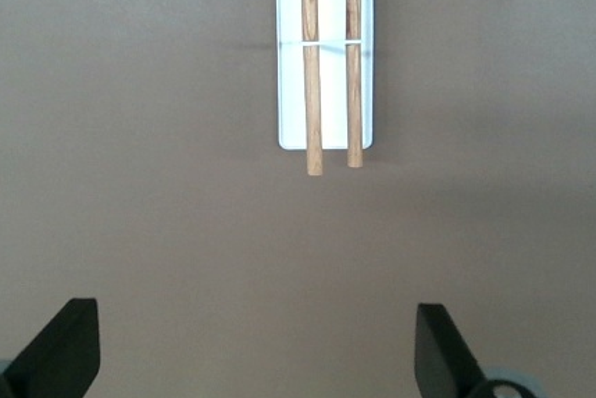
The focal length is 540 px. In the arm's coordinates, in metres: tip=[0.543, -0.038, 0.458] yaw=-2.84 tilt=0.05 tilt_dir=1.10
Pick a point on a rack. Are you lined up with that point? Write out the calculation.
Rack: pixel (325, 35)
Spot straight below the gripper: (296, 137)
Error right in the picture ≈ 0.032 m
Error up in the picture ≈ 0.107 m
Picture right, in the arm's axes = (cos(yaw), sin(yaw)) = (cos(-2.84), sin(-2.84)) = (-0.955, -0.297)
Picture up, in the arm's axes = (-sin(yaw), cos(yaw)) = (0.297, -0.955)
Move = error right · picture right + error up · picture up = 0.032 · (-0.955, -0.297) + 0.107 · (0.297, -0.955) = (0.001, -0.112) m
Target = tip + move = (0.543, -0.038) + (0.001, -0.112) = (0.544, -0.150) m
Length of the move = √(0.001² + (-0.112)²) = 0.112 m
Lined up (within 0.02 m)? 0.112 ≥ 0.02, so no
